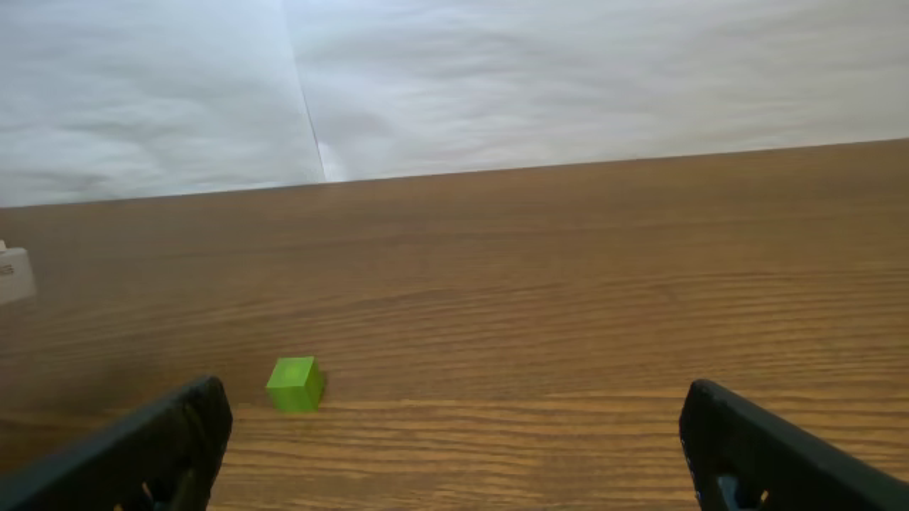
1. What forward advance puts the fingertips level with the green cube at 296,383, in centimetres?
About 13.4 cm along the axis.
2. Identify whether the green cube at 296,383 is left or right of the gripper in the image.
My answer: left.
